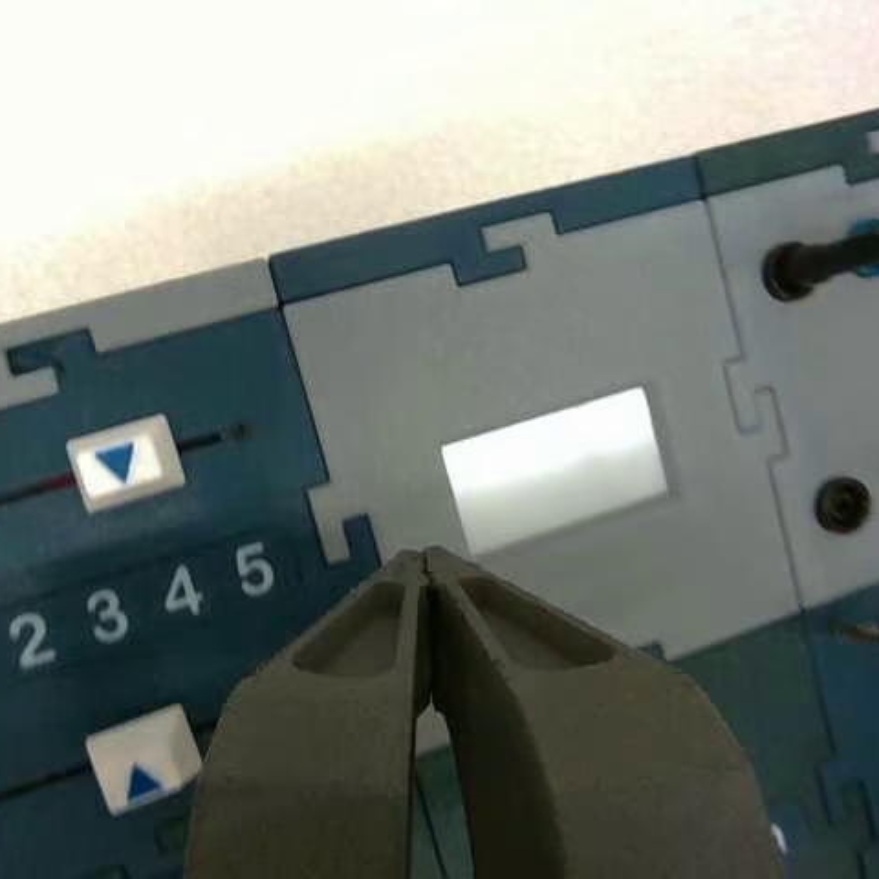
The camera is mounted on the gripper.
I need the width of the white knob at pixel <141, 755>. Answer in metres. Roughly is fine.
0.02 m.
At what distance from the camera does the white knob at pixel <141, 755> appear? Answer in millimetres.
145 mm.
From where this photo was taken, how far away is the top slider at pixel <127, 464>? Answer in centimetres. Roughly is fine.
14 cm.
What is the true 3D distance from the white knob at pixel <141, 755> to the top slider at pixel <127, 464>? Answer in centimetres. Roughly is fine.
5 cm.
